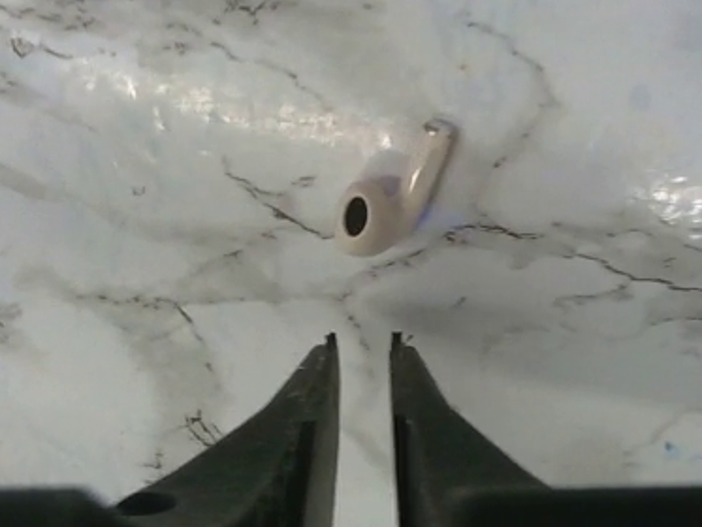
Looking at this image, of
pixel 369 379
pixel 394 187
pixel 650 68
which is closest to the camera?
pixel 650 68

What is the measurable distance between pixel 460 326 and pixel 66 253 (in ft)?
0.313

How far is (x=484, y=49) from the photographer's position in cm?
13.7

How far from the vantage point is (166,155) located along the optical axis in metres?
0.163

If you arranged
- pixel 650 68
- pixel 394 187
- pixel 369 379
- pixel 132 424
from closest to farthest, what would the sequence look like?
pixel 650 68 → pixel 394 187 → pixel 369 379 → pixel 132 424

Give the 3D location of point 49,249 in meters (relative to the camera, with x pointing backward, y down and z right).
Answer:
(-0.182, -0.003, -0.072)

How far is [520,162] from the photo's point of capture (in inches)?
5.68

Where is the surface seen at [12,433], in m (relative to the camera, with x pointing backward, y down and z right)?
(-0.214, 0.048, -0.096)

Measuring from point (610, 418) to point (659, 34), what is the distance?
0.085 m

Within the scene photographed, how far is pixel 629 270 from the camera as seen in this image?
0.148 metres

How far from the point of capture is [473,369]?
0.168 meters

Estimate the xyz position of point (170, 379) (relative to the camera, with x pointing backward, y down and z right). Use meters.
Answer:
(-0.191, 0.029, -0.046)

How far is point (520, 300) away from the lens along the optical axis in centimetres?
15.7

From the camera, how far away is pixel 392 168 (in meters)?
0.151

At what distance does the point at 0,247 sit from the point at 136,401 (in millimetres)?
51

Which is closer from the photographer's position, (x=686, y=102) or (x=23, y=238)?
(x=686, y=102)

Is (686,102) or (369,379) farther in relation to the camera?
(369,379)

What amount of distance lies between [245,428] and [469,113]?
0.248 feet

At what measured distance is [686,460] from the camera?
0.541 ft

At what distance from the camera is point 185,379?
190 mm

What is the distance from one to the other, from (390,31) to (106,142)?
6.8cm

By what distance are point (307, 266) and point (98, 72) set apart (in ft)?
0.197

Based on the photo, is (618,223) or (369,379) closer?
(618,223)
